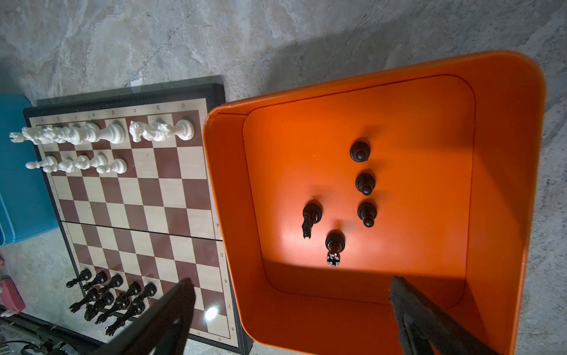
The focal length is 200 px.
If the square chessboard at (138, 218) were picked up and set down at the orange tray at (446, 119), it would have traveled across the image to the right.
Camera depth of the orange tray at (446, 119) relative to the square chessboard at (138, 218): closer.
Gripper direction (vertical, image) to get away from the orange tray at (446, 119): down.
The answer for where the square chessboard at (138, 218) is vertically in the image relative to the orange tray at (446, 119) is down.
